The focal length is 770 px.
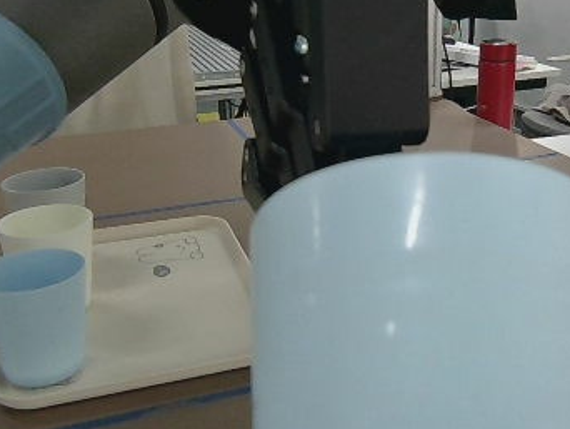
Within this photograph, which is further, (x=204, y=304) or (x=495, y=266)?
(x=204, y=304)

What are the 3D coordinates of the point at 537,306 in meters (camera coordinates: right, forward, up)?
(0.045, 0.134, -0.016)

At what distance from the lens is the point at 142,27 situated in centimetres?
36.1

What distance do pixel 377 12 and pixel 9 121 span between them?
0.198 meters

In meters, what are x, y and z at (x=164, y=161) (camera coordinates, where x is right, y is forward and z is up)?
(-0.171, 1.121, 0.077)

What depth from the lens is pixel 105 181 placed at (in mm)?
1051

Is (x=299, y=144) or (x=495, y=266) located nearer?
(x=495, y=266)

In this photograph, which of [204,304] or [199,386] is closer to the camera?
[199,386]

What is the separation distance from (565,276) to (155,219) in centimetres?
79.7

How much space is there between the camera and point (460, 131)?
1.213m

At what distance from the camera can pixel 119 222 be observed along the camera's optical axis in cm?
90.3

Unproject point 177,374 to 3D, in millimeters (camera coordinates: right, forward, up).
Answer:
(-78, 588, -118)

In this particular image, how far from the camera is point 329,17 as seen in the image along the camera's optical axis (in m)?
0.199

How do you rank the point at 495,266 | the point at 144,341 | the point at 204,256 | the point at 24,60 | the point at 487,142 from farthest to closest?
1. the point at 487,142
2. the point at 204,256
3. the point at 144,341
4. the point at 24,60
5. the point at 495,266

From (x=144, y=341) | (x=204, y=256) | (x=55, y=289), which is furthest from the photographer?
(x=204, y=256)

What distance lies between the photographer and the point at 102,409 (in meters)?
0.565

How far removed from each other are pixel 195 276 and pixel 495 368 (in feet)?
2.094

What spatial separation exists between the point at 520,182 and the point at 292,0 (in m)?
0.103

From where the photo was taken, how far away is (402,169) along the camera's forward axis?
0.463ft

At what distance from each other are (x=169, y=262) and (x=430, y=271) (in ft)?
2.200

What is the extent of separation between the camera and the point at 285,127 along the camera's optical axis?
24.0cm

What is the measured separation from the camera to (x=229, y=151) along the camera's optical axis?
3.786ft

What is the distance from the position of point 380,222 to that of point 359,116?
0.072 meters
